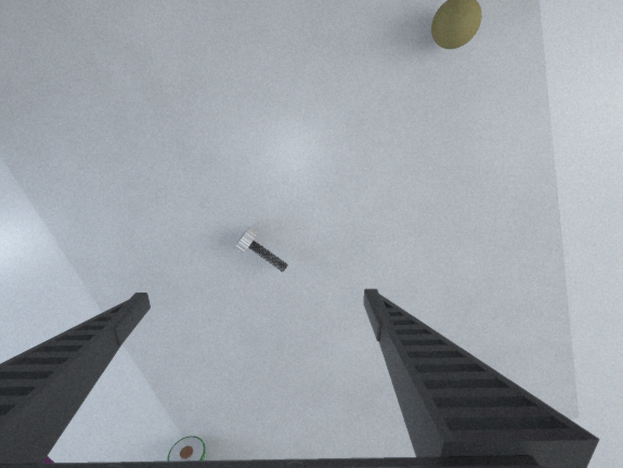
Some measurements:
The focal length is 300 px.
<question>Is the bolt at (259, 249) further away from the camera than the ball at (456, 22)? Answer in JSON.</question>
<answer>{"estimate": true}</answer>
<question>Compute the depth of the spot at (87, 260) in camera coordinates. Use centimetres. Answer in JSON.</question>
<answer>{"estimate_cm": 22.9}</answer>
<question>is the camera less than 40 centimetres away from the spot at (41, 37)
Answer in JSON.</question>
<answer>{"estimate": true}</answer>
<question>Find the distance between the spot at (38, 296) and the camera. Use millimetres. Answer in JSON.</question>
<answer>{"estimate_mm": 239}</answer>
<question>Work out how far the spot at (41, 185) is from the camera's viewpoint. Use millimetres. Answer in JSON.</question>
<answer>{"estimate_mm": 210}</answer>
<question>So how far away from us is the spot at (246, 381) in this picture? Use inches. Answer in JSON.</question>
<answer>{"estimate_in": 10.7}</answer>
